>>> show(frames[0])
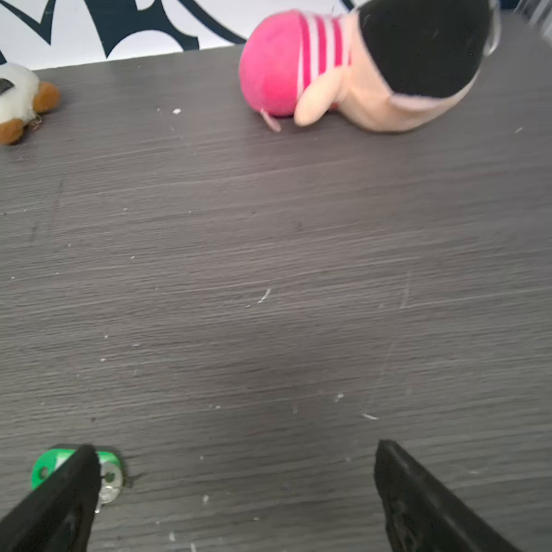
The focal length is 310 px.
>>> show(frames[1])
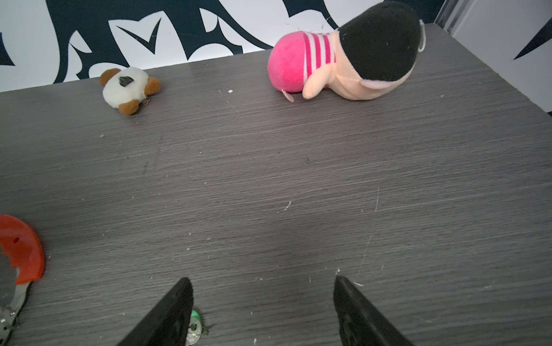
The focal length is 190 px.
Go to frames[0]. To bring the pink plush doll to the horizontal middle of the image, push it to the left.
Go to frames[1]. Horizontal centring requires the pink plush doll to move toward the left.
